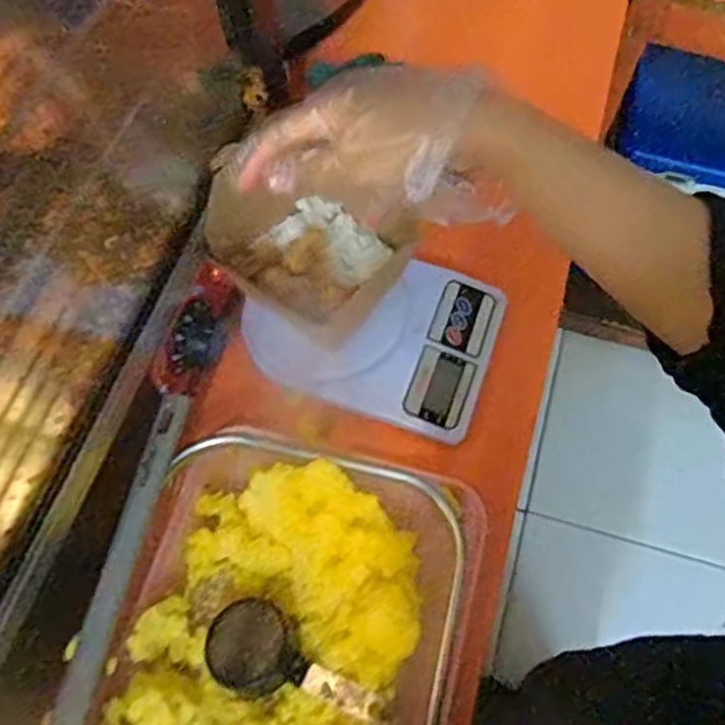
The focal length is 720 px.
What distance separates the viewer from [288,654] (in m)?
0.50

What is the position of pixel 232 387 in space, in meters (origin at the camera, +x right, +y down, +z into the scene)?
(-0.105, 0.019, 0.609)

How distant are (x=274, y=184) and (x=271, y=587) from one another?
0.925 feet

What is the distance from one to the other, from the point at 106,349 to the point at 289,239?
15.6 cm

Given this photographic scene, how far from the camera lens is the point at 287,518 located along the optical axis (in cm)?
52.5

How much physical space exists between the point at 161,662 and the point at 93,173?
0.34 metres

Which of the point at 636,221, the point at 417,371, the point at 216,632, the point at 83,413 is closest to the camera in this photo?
the point at 636,221

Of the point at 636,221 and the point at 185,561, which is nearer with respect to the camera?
the point at 636,221

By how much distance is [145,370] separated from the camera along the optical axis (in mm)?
481

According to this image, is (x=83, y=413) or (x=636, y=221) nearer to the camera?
(x=636, y=221)

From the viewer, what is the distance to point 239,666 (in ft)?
1.62

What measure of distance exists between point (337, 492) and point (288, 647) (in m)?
0.10

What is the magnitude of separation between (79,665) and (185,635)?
7.2cm

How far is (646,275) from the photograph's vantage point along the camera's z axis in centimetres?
36.4

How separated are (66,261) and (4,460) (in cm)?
13.2

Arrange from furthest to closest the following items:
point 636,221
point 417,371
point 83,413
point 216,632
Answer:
1. point 417,371
2. point 216,632
3. point 83,413
4. point 636,221

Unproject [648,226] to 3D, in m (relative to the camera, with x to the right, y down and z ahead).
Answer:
(0.145, -0.069, 0.352)

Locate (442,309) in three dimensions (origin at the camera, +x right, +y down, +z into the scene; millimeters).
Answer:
(67, -44, 588)

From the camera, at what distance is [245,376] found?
0.61 meters

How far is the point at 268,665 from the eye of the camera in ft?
1.62

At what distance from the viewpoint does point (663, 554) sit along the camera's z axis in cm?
52.3

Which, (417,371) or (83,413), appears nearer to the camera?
(83,413)

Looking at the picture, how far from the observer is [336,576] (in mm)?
508
